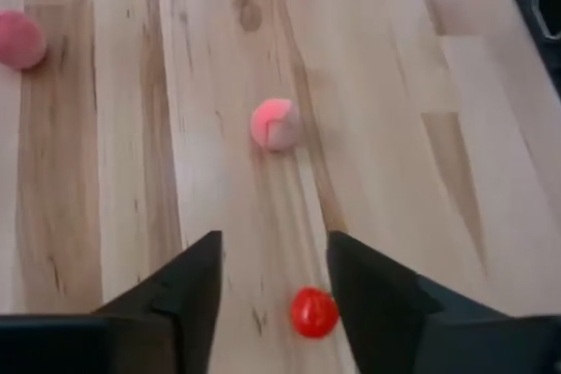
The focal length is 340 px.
To push the round pink toy fruit @ (274, 123) toward the pink ball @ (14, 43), should I put my hand on the left or right side of the round pink toy fruit @ (274, 123), as seen from the camera? Right.
Someone sharing the camera's viewpoint is told to glance toward the pink ball. With 12 o'clock straight ahead, should they glance nearer 3 o'clock or 9 o'clock? 9 o'clock.
Sliding a ruler held flat across the picture from its bottom edge upward, which of the round pink toy fruit @ (274, 123) or the pink ball does the ruler reach first? The round pink toy fruit.
